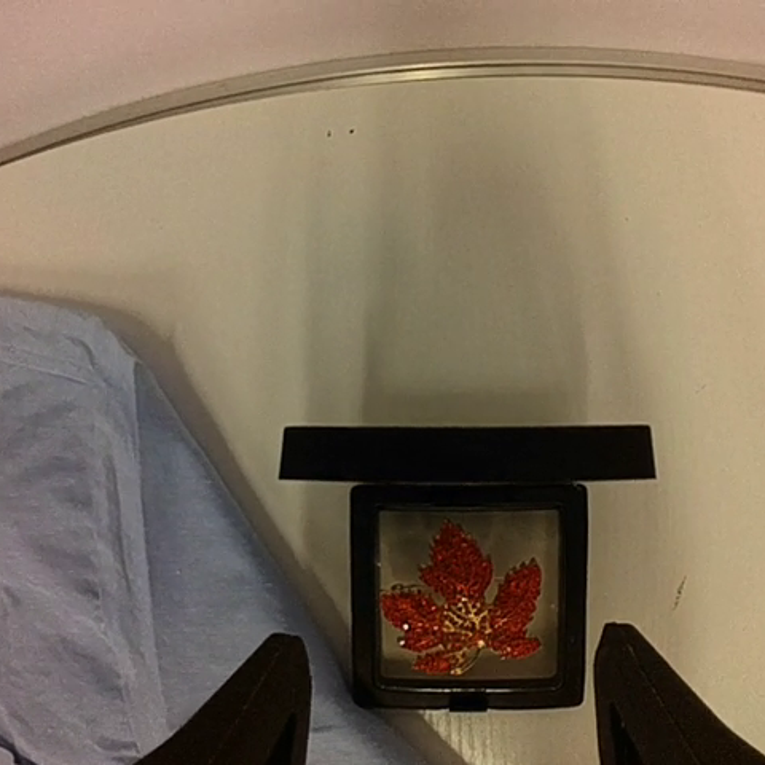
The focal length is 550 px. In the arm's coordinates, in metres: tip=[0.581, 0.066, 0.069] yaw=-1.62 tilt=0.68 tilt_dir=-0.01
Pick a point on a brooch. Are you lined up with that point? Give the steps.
Brooch: at (462, 603)
Spot straight below the gripper: (454, 606)
Error right in the picture ≈ 0.003 m
Error up in the picture ≈ 0.001 m
Picture right, in the arm's axes = (cos(yaw), sin(yaw)) = (cos(-1.62), sin(-1.62)) = (-0.049, -0.999)
Picture up, in the arm's axes = (-sin(yaw), cos(yaw)) = (0.999, -0.049)
Move = error right × picture right + error up × picture up = 0.003 × (-0.049, -0.999) + 0.001 × (0.999, -0.049) = (0.001, -0.003) m
Target = tip + move = (0.581, 0.066) + (0.001, -0.003) = (0.582, 0.063) m
Distance to move = √(0.001² + (-0.003)²) = 0.003 m
Lined up (within 0.02 m)? 0.003 < 0.02, so yes
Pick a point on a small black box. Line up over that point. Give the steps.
Small black box: at (364, 593)
Spot straight below the gripper: (454, 606)
Error right in the picture ≈ -0.026 m
Error up in the picture ≈ 0.003 m
Picture right, in the arm's axes = (cos(yaw), sin(yaw)) = (cos(-1.62), sin(-1.62)) = (-0.049, -0.999)
Picture up, in the arm's axes = (-sin(yaw), cos(yaw)) = (0.999, -0.049)
Move = error right × picture right + error up × picture up = -0.026 × (-0.049, -0.999) + 0.003 × (0.999, -0.049) = (0.004, 0.026) m
Target = tip + move = (0.581, 0.066) + (0.004, 0.026) = (0.585, 0.092) m
Distance to move = √(0.004² + 0.026²) = 0.026 m
Already lined up (within 0.02 m)? 0.026 ≥ 0.02, so no
